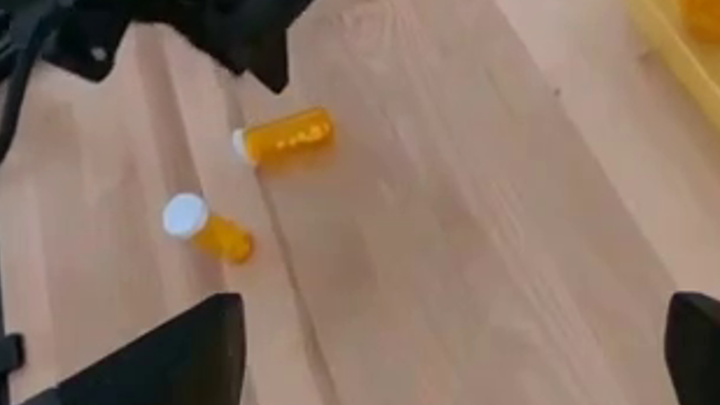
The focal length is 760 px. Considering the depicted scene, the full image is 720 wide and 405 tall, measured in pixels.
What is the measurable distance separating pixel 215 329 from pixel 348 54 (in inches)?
17.22

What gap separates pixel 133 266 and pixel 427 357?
0.229 meters

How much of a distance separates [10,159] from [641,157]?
499 mm

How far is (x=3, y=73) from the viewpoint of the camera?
0.670 metres

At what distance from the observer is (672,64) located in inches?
15.54

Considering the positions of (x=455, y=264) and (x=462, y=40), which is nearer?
(x=455, y=264)

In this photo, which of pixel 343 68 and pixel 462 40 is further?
pixel 343 68

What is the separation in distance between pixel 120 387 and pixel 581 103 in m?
0.386

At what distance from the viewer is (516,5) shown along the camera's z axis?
0.468 m

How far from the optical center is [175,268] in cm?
50.5

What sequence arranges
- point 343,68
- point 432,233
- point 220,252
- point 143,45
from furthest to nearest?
point 143,45, point 343,68, point 220,252, point 432,233

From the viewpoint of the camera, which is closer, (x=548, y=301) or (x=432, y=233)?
(x=548, y=301)

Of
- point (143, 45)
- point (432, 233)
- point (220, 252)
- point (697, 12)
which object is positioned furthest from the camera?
point (143, 45)

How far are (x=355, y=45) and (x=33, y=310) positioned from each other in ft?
0.983

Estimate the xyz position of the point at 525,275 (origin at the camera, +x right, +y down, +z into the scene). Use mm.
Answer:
(88, 39, 398)

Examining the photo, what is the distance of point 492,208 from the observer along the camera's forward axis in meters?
0.422

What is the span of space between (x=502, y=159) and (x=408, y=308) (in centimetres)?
10.1

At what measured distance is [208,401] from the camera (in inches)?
3.53

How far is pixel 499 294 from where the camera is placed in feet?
1.317

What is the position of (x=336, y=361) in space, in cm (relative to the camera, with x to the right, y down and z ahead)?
(-1.3, 9.0, 42.8)

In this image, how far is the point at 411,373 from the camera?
0.406 meters

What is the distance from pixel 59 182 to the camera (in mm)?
590

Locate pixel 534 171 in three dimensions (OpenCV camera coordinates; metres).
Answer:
(0.098, -0.018, 0.420)
